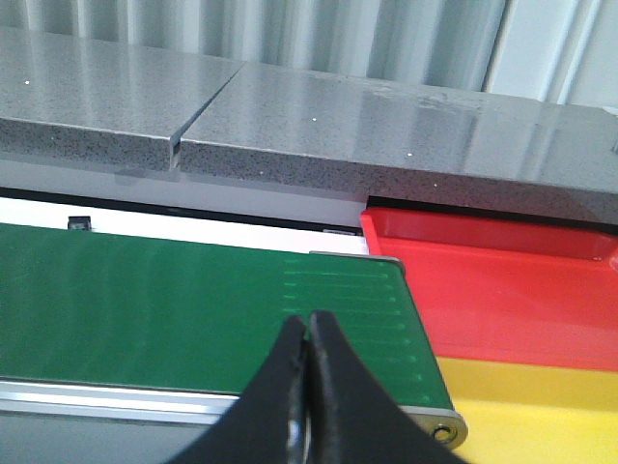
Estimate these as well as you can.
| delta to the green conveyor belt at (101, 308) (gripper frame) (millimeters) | left by 128, down by 81 and forward by 154 |
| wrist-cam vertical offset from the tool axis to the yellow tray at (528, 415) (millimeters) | down by 179 |
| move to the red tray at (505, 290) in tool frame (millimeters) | right by 201, down by 171 and forward by 343 |
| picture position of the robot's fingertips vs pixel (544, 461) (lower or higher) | higher |
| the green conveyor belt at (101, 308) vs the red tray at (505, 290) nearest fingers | green conveyor belt |
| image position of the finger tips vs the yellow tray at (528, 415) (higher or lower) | higher |
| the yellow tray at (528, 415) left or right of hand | right |
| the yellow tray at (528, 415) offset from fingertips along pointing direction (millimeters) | 176 |
